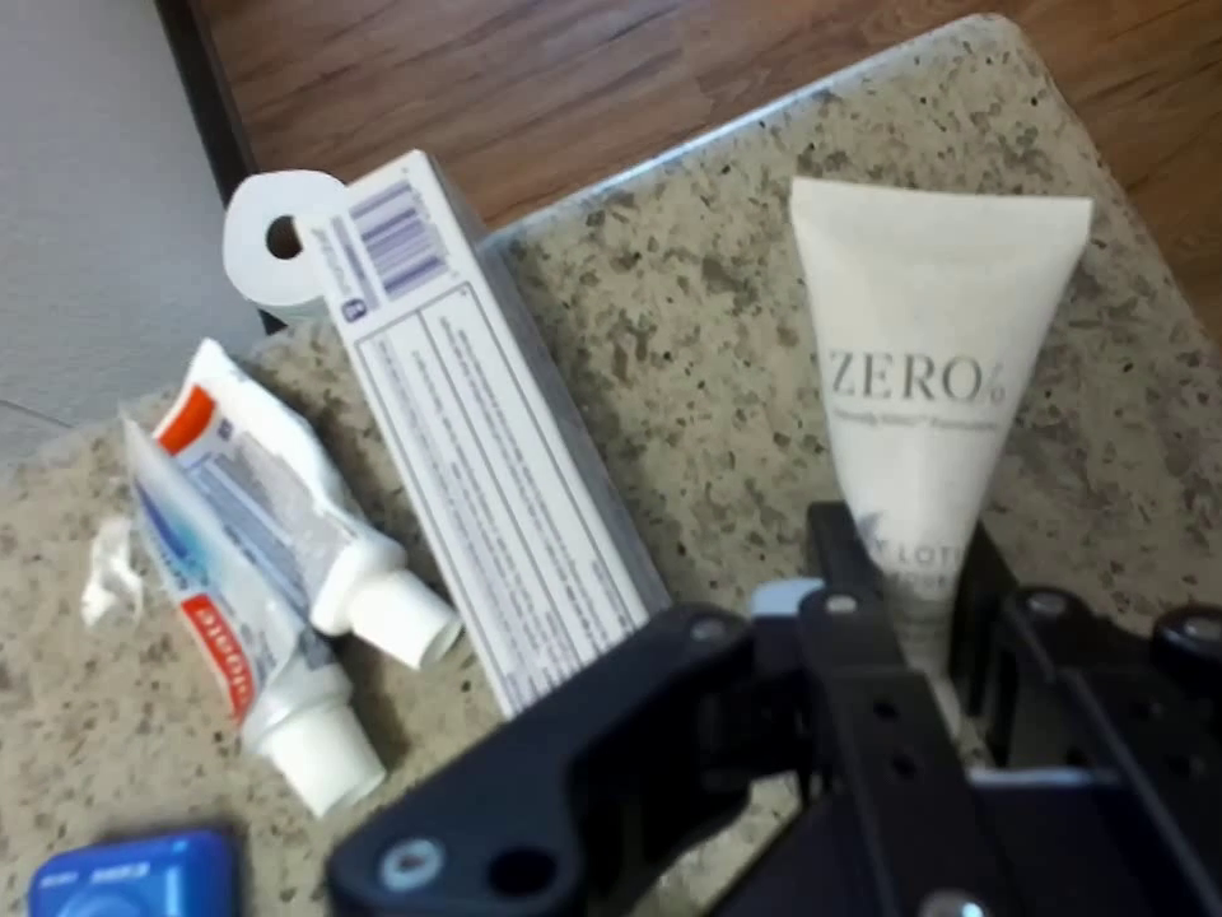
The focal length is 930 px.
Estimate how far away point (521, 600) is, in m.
0.187
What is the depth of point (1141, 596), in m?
0.199
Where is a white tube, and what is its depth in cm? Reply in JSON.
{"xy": [237, 437], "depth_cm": 22.4}
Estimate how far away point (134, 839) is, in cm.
21.8
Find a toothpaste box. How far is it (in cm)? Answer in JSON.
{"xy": [549, 571], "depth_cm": 18.8}
